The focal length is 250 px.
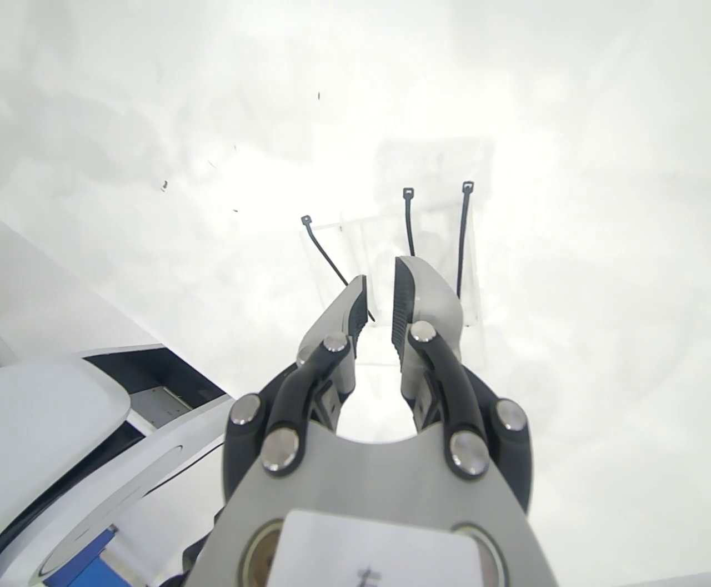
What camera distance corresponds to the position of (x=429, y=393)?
7.5 cm

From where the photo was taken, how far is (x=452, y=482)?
56 mm

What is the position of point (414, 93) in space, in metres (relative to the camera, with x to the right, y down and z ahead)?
(0.021, -0.101, 0.138)

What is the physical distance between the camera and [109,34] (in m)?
0.184

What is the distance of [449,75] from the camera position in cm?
13.1

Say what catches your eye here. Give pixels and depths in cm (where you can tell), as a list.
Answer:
- clear plastic sheet [474,317]
- outer tie [463,234]
- slanted tie [324,250]
- white table [167,111]: 19.1 cm

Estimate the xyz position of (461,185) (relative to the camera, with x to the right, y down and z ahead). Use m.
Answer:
(0.050, -0.053, 0.146)

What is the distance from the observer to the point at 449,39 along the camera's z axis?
12.6 cm

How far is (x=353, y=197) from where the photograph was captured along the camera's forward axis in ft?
0.554

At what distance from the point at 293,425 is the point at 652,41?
0.199m

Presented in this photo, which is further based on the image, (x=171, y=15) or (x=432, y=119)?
(x=171, y=15)

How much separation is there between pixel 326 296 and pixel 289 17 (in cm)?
17.8

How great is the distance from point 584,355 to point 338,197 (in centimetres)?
19.0

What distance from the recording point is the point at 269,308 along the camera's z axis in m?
0.230

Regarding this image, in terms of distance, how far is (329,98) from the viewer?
0.501 ft

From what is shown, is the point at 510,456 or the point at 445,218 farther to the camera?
the point at 445,218

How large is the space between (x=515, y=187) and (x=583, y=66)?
0.055 m
